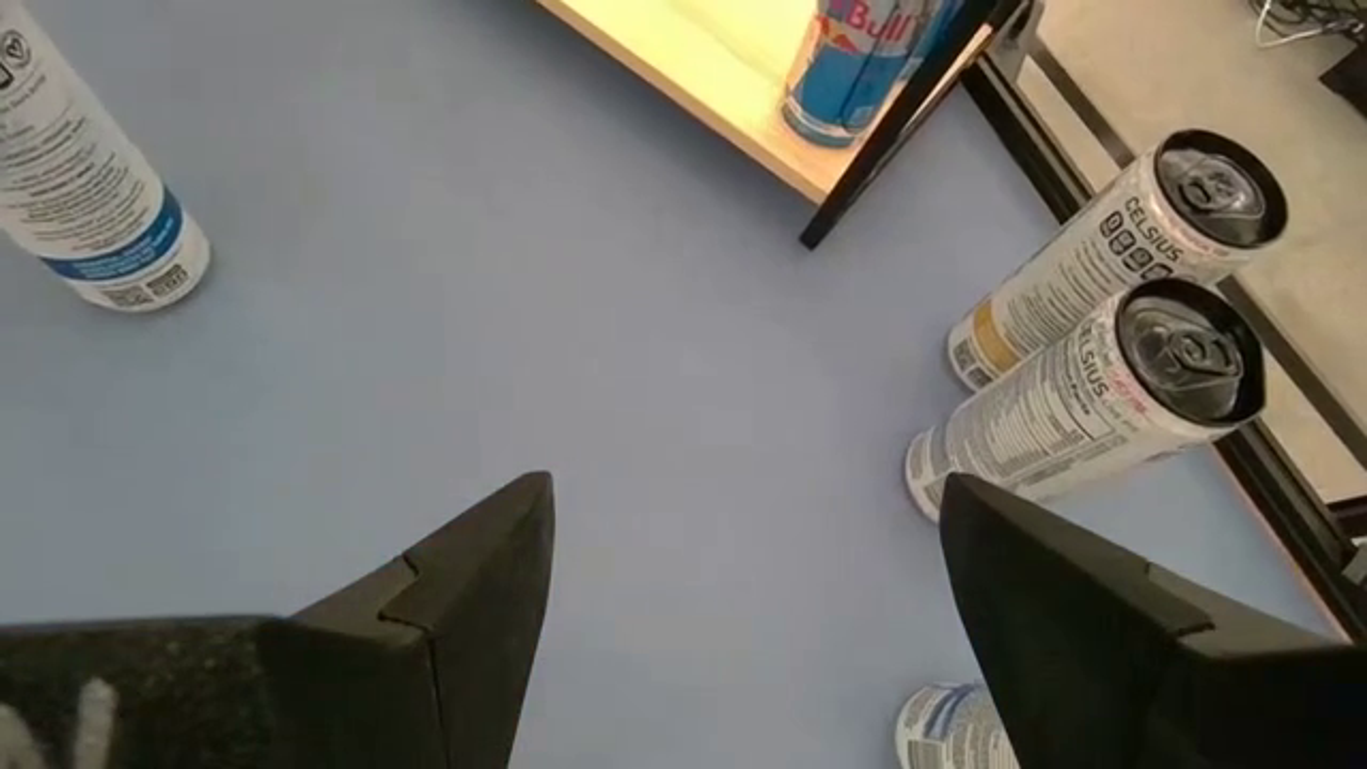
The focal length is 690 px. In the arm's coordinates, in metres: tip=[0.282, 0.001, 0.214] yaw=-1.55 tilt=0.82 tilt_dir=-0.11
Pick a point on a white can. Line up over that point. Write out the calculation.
White can: at (92, 212)
Where the gripper would land: (653, 643)
Offset right in the image ≈ -0.226 m
Offset up in the image ≈ 0.144 m
Image right, in the arm's axes = (cos(yaw), sin(yaw)) = (cos(-1.55), sin(-1.55)) = (0.021, -1.000)
Image up, in the arm's axes = (-sin(yaw), cos(yaw)) = (1.000, 0.021)
Move = offset right × image right + offset up × image up = -0.226 × (0.021, -1.000) + 0.144 × (1.000, 0.021) = (0.139, 0.229) m
Goal = tip + move = (0.282, 0.001) + (0.139, 0.229) = (0.421, 0.230) m
Distance to move = √(0.139² + 0.229²) = 0.268 m
Lined up to begin with (within 0.02 m)? 0.268 ≥ 0.02, so no
